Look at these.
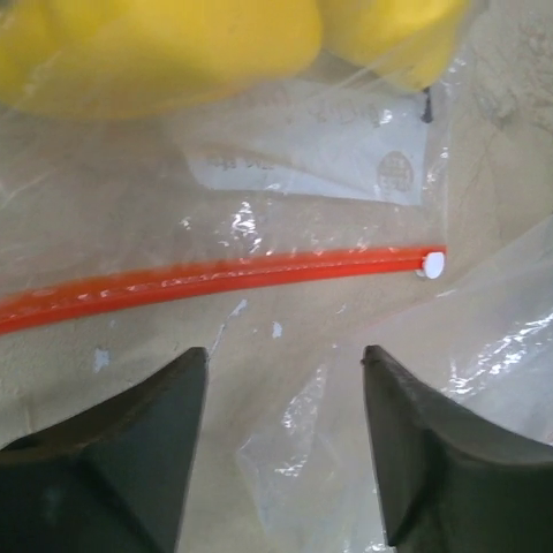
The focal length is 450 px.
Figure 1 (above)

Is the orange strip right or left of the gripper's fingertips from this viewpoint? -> left
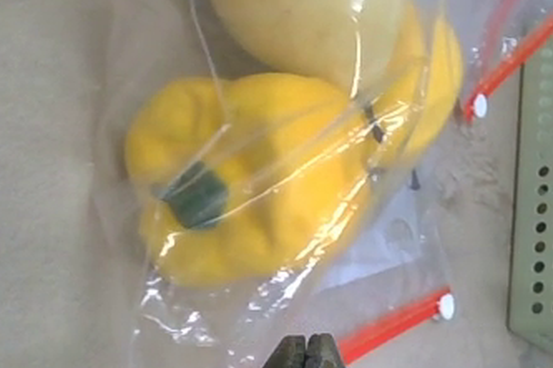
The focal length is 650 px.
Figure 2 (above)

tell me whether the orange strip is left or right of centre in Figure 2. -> right
